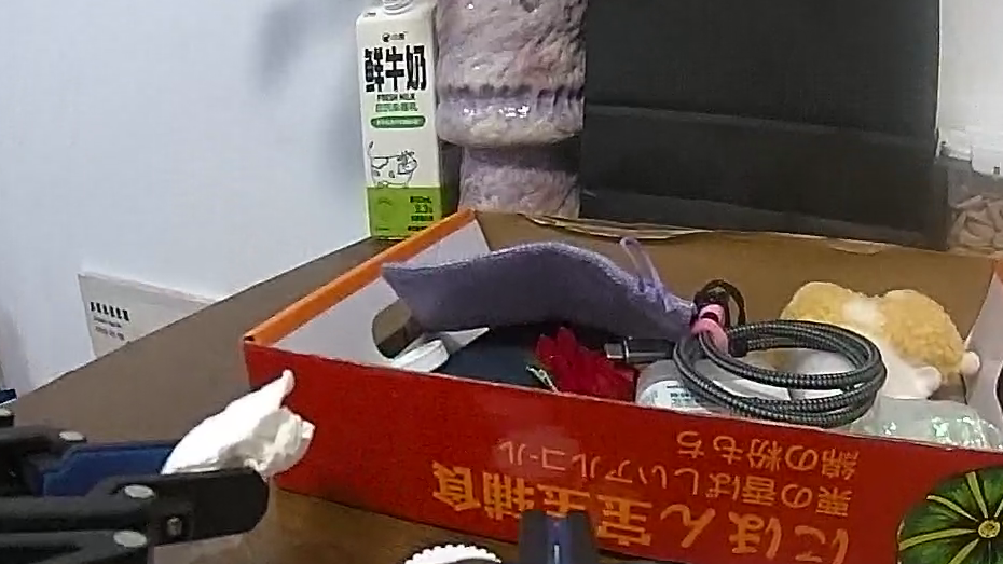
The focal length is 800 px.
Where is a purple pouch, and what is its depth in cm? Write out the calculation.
Pixel: (541, 283)
Opposite edges: (385, 278), (670, 291)
Span in pixels = sqrt((670 - 385)^2 + (291 - 278)^2) = 285 px
Physical span: about 13.0 cm
Depth = focal length * physical span / span in pixels = 800 * 13.0 / 285 = 36.5 cm
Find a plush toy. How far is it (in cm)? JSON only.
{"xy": [919, 341], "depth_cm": 38.0}
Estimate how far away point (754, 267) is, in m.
0.465
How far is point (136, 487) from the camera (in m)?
0.180
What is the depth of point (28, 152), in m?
1.210
